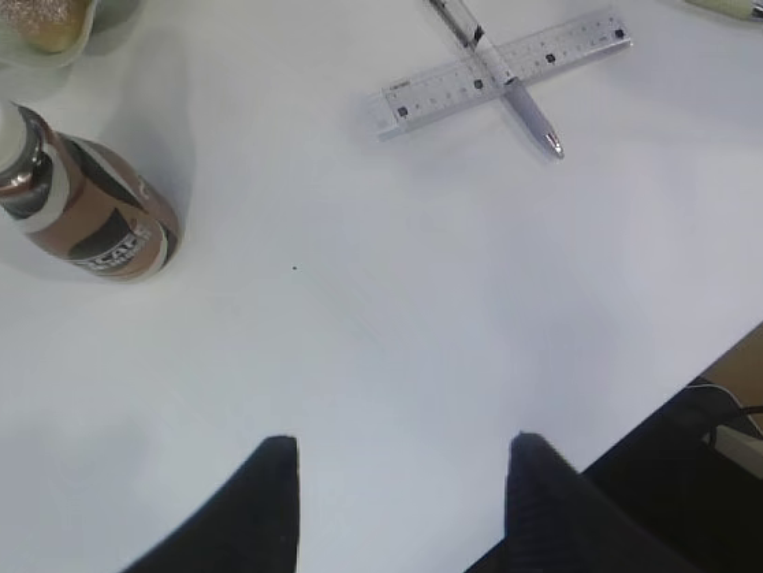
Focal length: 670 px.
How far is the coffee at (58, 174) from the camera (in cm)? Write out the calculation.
True size ≈ 4.9 cm
Endpoints: (27, 236), (78, 137)
Apparent size = √((78 - 27)² + (236 - 137)²) = 111 px
Distance = focal length × true size / apparent size = 670 × 4.9 / 111 = 29.6 cm
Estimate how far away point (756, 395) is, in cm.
109.0
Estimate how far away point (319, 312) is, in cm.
38.9
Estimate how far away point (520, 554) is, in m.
0.11
